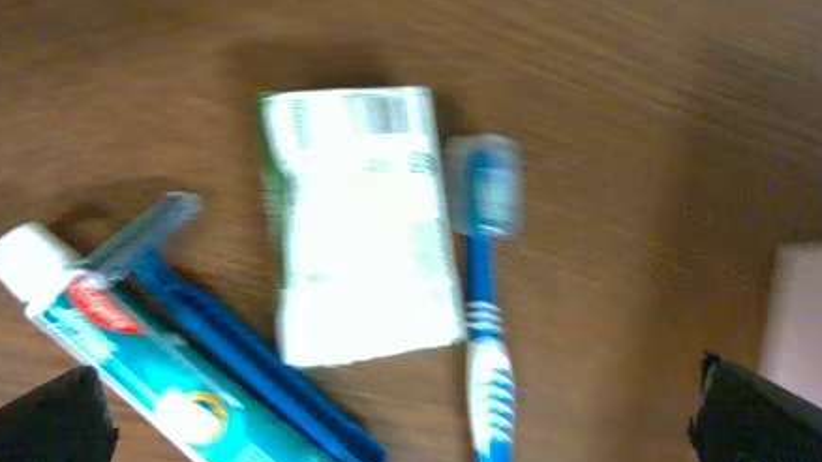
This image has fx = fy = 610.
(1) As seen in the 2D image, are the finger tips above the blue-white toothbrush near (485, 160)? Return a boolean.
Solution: False
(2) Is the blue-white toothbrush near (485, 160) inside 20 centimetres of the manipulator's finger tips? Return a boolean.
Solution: True
